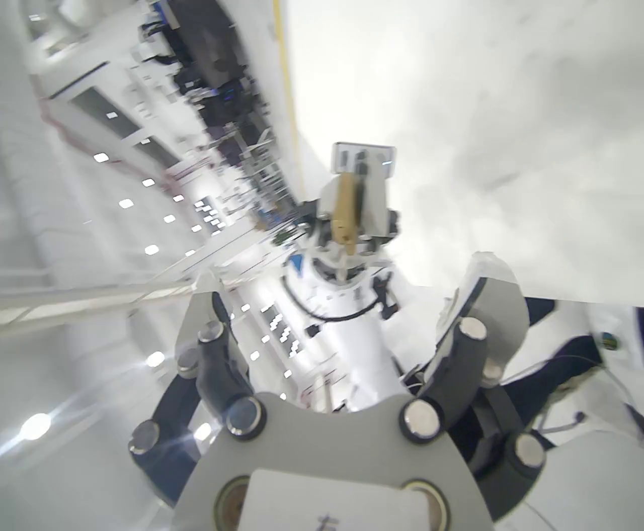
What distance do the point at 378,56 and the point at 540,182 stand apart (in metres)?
0.234

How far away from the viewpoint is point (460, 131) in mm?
252

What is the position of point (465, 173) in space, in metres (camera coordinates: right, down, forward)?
(0.158, -0.098, 0.280)

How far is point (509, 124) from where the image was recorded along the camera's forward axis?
0.666ft

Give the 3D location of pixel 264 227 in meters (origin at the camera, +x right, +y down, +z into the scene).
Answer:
(-1.507, -0.730, 5.765)

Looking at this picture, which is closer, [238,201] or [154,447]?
[154,447]

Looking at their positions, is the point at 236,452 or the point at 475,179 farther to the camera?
the point at 475,179

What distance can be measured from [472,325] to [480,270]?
0.034 m

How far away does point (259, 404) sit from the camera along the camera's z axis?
67 millimetres

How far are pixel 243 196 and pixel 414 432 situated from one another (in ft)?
21.601

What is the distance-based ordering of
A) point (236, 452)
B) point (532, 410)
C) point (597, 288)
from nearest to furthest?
point (236, 452) → point (597, 288) → point (532, 410)

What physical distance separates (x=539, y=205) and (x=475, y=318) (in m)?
0.204

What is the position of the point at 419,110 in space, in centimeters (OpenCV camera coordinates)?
(10.8, -17.5, 28.4)

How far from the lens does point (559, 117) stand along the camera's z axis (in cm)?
16.7

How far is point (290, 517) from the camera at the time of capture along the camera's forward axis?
0.049 meters

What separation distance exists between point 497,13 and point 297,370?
7048 mm

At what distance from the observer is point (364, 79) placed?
0.341 m

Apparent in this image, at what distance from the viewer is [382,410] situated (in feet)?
0.226

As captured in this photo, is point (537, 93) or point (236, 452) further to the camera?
point (537, 93)

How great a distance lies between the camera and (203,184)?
631.8 cm

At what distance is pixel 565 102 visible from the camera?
159 mm

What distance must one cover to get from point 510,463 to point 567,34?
0.232 m

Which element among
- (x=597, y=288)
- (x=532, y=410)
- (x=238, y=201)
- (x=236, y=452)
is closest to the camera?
(x=236, y=452)
